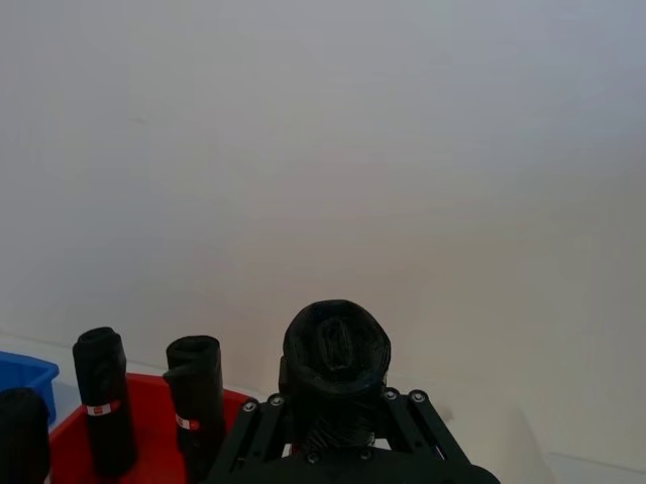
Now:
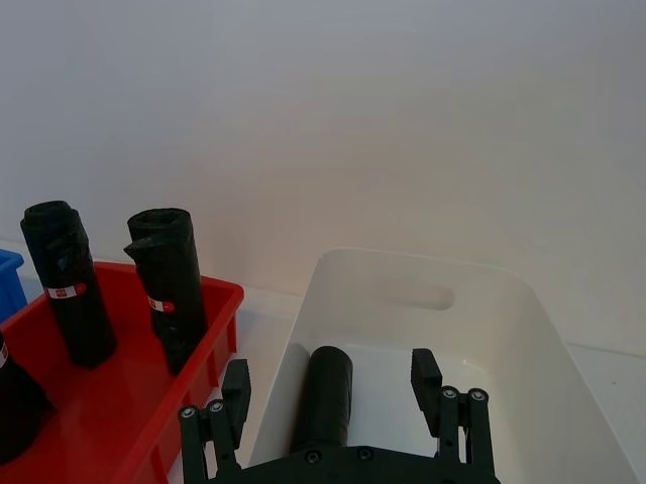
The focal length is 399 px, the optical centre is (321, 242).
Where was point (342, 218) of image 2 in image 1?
hidden
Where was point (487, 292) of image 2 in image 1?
[481, 410]
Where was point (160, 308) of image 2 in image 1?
[187, 426]
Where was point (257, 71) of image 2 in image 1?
[277, 210]
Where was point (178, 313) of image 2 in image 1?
[201, 430]
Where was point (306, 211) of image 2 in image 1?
hidden
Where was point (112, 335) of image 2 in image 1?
[135, 445]
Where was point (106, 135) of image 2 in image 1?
[142, 255]
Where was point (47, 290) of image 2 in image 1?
[86, 408]
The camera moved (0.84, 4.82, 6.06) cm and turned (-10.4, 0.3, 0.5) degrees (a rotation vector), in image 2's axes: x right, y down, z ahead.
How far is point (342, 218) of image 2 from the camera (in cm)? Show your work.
In image 1: hidden, so can't triangulate
Depth ≈ 44.3 cm
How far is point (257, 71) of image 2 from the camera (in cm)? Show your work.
In image 1: (277, 210)
Lens distortion: small
With the camera's turn undone = (277, 210) rotated by (10.4, -0.3, -0.5) degrees = (273, 136)
Parallax in y = 136 - 71 = 65 px
Pixels from centre = 136 - 242 = -106 px
Depth = (focal length × move down - pixels from centre × move ahead) / parallax = (399 × 4.82 - (-106) × 6.06) / 65 = (1923.18 - (-642.36)) / 65 = 2565.54 / 65 = 39.5 cm
